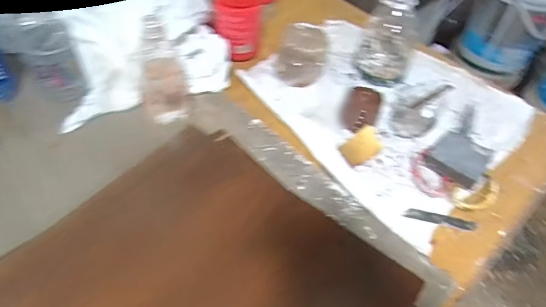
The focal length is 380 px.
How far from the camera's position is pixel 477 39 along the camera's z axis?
164.1cm

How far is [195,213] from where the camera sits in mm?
461

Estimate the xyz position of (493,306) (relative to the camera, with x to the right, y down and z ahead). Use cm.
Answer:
(75.0, 52.0, 129.7)

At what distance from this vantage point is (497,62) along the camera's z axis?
1568mm

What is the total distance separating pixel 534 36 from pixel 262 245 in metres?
1.572

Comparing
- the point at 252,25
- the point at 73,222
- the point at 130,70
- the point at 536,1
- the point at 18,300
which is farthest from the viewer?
the point at 536,1

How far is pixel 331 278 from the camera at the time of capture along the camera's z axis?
0.435m

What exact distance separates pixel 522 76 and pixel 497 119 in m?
1.170

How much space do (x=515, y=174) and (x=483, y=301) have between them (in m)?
0.921

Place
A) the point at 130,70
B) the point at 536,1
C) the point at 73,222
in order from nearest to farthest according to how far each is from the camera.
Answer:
the point at 73,222 < the point at 130,70 < the point at 536,1

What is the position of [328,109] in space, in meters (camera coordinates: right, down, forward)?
(0.094, -0.074, 0.645)

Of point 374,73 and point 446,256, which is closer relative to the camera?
point 446,256

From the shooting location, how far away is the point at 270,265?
17.59 inches

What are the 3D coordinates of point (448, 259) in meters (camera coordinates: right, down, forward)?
(0.222, 0.134, 0.482)

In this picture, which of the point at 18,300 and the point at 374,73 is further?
the point at 374,73

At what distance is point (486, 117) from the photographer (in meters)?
0.665

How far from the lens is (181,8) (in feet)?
2.088

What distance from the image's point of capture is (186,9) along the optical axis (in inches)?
25.33

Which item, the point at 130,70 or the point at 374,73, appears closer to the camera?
the point at 130,70

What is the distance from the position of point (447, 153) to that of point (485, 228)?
11.7 centimetres

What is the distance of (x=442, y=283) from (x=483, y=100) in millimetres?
397

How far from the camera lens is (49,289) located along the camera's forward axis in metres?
0.384

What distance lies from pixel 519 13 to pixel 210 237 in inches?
61.44
